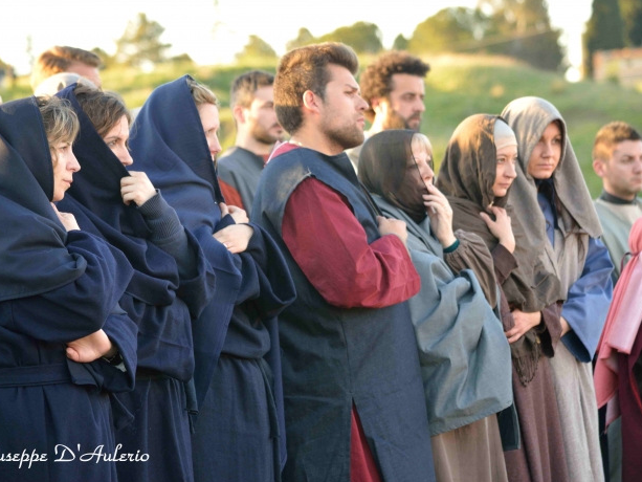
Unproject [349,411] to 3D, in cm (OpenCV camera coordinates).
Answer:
(13, 76, 391)

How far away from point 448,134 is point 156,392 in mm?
26864

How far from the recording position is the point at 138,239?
3.25 meters

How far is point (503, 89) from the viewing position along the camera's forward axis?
35111mm

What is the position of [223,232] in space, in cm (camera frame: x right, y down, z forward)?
(-41, -4, 371)

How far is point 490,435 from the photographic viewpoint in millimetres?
4360

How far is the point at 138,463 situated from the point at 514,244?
8.59 ft

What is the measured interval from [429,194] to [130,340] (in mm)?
2045

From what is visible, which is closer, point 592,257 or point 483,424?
point 483,424

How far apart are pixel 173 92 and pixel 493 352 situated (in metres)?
1.95

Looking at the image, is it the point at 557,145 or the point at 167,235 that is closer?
the point at 167,235

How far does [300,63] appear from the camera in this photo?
4364 millimetres

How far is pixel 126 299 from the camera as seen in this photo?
3.11 metres

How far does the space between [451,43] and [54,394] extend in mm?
63477

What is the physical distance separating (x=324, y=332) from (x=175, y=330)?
908 mm

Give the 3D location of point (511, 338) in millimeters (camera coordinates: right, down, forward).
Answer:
(1036, 532, 4736)

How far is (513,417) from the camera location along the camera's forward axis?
14.7 feet

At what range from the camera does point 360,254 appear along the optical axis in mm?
3787

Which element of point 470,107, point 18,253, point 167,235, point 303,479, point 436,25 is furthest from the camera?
point 436,25

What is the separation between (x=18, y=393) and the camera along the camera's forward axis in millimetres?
2687

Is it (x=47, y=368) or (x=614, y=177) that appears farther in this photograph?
(x=614, y=177)

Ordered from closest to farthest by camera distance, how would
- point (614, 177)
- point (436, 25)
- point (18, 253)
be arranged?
point (18, 253)
point (614, 177)
point (436, 25)

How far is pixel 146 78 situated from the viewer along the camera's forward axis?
33835 millimetres
